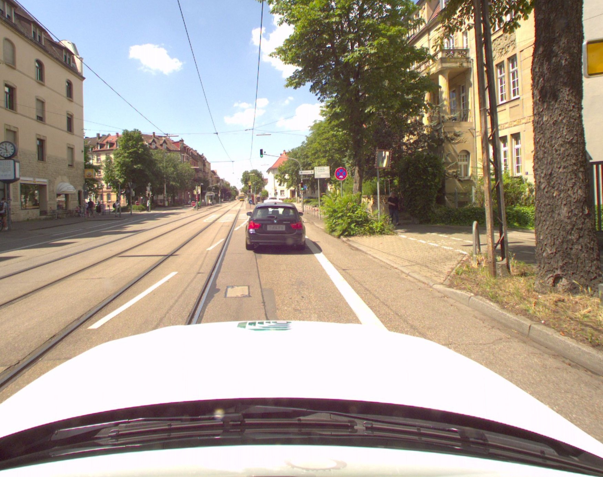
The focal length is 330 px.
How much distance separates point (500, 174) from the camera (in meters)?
5.90

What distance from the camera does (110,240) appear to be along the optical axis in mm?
12688

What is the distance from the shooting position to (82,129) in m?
33.1

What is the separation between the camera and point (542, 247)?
5015 millimetres

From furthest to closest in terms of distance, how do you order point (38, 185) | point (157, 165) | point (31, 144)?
point (157, 165)
point (38, 185)
point (31, 144)

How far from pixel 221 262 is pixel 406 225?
11.1 m

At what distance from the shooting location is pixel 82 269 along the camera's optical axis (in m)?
7.40

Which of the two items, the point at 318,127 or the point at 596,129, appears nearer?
the point at 596,129

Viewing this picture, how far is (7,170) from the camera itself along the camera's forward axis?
16.7 metres

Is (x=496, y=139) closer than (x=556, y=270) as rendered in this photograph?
No

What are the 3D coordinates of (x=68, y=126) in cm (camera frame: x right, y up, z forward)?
(-2433, 1133, 3088)

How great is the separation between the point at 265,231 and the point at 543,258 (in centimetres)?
588

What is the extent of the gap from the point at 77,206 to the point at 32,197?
5686 mm

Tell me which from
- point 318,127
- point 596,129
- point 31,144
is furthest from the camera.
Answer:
point 318,127

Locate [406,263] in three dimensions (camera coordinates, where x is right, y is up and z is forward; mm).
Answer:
(2338, -509, 8230)

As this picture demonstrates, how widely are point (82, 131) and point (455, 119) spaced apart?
118ft

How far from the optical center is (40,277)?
6.51 metres

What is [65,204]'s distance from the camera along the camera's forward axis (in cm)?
3074

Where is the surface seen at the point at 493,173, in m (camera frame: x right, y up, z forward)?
(3.15, 1.11, 5.93)

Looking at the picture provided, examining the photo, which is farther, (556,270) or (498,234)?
(498,234)

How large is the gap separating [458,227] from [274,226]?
29.9 feet

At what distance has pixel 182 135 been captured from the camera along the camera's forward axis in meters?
34.8

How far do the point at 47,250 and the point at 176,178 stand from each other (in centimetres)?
6312
